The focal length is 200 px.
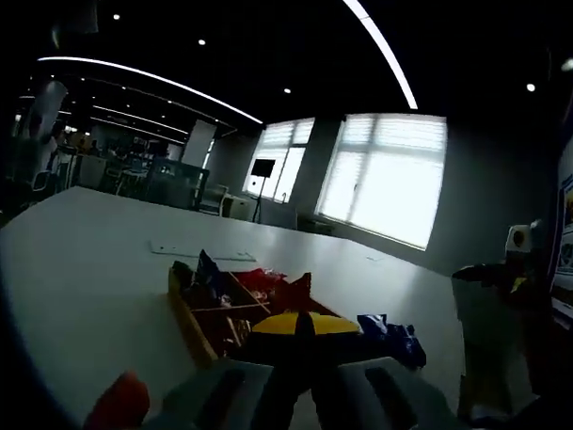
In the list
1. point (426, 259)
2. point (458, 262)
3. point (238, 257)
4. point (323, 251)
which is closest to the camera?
point (238, 257)

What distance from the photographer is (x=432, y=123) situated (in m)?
1.910

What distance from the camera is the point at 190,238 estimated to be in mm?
548

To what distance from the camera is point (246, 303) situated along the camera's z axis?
255 mm

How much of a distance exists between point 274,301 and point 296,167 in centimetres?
349.6

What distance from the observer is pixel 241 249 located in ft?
2.011

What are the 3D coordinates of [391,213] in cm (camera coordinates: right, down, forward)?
(131.5, -3.1, 222.5)

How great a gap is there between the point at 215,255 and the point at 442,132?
110.94 inches

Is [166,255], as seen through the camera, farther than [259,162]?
No

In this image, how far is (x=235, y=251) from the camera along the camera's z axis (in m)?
0.572

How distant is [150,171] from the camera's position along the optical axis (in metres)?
1.061

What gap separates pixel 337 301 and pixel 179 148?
6.446 m

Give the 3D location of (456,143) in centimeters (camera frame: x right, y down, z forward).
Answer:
(207.0, -91.6, 163.2)

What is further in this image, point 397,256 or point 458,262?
point 397,256

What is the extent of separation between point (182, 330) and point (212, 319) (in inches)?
1.83

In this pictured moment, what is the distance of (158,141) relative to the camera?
511.8 centimetres

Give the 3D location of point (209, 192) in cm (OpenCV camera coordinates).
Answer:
(-128.7, -37.8, 310.3)

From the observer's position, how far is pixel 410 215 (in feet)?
6.687

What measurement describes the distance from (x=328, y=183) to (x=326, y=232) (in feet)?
2.767

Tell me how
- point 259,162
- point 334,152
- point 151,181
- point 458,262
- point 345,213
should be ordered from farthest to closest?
point 259,162
point 334,152
point 345,213
point 458,262
point 151,181

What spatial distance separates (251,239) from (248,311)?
578mm

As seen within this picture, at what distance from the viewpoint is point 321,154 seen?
3.168m

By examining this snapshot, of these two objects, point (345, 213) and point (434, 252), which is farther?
point (345, 213)
